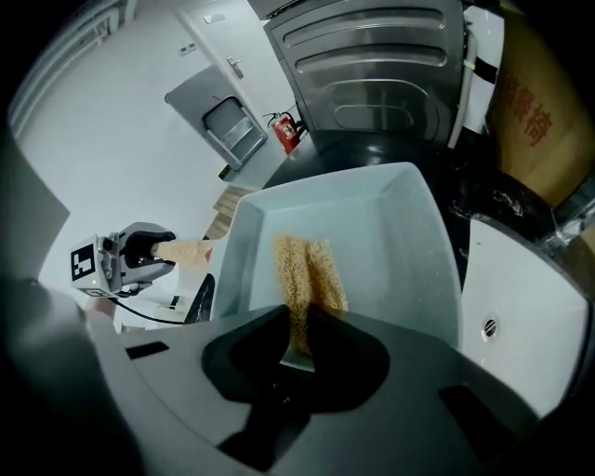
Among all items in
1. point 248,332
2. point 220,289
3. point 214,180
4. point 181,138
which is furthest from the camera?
point 214,180

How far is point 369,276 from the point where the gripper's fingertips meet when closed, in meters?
0.07

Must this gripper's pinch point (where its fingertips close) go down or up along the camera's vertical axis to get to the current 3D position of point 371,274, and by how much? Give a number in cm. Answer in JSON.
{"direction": "up", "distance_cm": 1.9}

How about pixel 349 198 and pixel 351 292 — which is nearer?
pixel 351 292

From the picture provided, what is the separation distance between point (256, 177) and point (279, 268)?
57.11 inches

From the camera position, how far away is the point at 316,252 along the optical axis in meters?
0.11

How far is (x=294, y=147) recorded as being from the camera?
85.1 centimetres

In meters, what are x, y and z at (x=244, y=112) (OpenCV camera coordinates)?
(-0.619, -1.416, 1.222)

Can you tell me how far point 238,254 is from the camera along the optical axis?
15.8 centimetres

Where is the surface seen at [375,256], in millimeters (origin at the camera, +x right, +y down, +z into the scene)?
(70, 18, 120)

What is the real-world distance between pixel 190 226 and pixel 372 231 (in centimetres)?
192.5

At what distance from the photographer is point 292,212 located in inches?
6.88

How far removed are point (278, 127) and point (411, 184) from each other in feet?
2.97

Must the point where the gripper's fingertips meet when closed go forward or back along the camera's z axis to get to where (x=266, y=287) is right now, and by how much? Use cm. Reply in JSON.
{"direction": "forward", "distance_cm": 4.4}

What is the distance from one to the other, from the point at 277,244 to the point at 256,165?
1608 mm

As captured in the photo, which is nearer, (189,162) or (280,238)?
(280,238)

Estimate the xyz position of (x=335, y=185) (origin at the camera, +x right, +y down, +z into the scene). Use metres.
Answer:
(0.037, -0.053, 0.137)

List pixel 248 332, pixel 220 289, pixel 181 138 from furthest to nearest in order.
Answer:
pixel 181 138, pixel 220 289, pixel 248 332

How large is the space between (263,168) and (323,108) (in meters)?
1.09

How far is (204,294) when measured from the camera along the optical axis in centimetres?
17.8

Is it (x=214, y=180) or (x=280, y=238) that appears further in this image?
(x=214, y=180)

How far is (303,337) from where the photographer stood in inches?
3.91

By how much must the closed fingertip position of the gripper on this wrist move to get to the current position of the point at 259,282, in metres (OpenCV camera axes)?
(-0.038, 0.000, 0.050)

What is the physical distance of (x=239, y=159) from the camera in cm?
144.1

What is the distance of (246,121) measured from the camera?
1.30 metres

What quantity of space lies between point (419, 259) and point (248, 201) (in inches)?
7.62

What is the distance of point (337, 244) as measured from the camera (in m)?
0.14
